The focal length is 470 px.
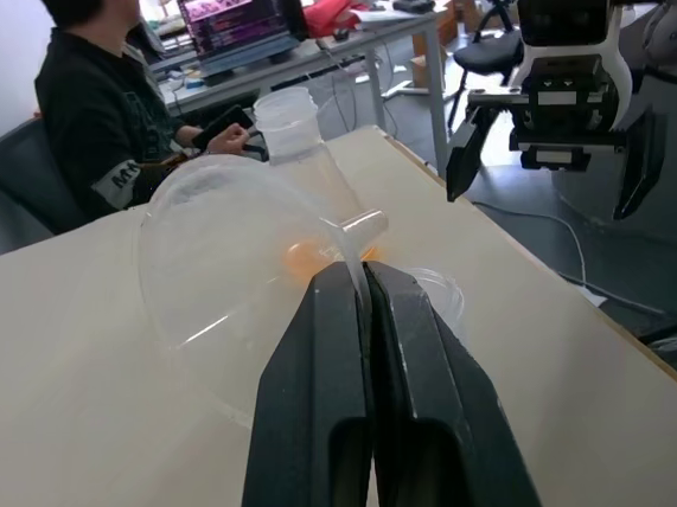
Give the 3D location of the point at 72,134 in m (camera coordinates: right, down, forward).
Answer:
(-0.485, -0.218, 0.829)

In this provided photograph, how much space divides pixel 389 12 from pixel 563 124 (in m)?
1.275

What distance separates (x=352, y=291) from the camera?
3.09 inches

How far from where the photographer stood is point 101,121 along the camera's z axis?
33.45 inches

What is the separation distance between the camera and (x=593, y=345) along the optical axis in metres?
0.306

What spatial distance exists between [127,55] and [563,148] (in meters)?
0.982

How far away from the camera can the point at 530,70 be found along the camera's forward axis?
26.6 centimetres

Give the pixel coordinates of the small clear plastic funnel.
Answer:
[254, 273]

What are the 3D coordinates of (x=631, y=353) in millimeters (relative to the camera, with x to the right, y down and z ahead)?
(182, 62, 295)

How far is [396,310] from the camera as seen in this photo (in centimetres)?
7.4

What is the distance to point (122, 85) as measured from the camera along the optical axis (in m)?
0.931

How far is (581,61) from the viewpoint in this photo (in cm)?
25.0

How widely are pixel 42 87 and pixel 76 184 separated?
7.27 inches

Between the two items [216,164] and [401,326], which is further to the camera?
[216,164]

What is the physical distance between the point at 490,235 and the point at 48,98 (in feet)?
2.692

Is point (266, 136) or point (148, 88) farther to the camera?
point (148, 88)

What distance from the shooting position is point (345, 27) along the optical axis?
1.375 meters

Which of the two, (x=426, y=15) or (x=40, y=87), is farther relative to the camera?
(x=426, y=15)
